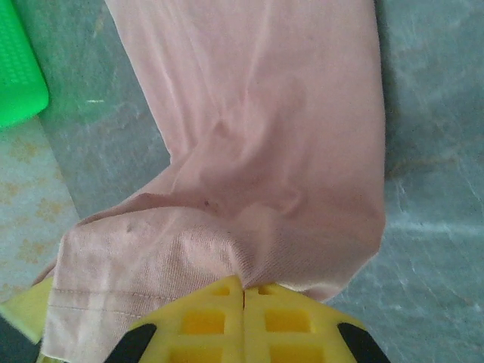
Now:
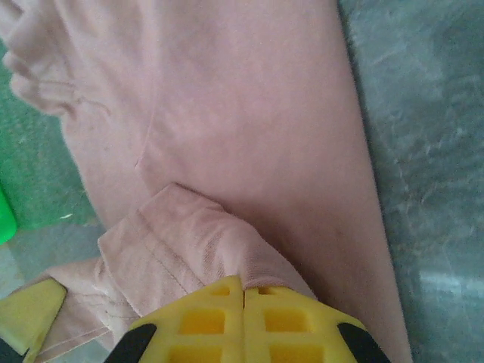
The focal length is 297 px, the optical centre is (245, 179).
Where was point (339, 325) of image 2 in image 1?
on the gripper
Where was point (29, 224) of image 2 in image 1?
[57, 84]
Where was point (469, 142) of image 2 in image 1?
out of view
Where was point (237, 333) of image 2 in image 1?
on the gripper
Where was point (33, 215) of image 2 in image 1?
[59, 69]
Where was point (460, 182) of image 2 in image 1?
out of view
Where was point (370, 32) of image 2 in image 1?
out of view
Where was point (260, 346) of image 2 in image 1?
on the gripper
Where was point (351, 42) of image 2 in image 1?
out of view
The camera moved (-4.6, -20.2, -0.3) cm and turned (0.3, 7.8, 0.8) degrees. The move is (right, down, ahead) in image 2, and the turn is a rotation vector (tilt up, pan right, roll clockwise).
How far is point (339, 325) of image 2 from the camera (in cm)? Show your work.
Match in image 1: it moves with the camera, so can't triangulate
Estimated depth ≈ 6.3 cm
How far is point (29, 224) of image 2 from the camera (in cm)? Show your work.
Match in image 1: (57, 84)
Lens distortion: small
Corrected for the turn = (57, 84) rotated by (-0.3, -7.8, -0.8) degrees = (-6, 79)
Disparity in y = 79 - 224 = -145 px
Pixels from centre = 79 - 179 = -100 px
Depth = (focal length * move down - pixels from centre * move ahead) / disparity = (297 * (-20.2) - (-100) * (-0.3)) / (-145) = (-5999.4 - 30) / (-145) = -6029.4 / (-145) = 41.6 cm
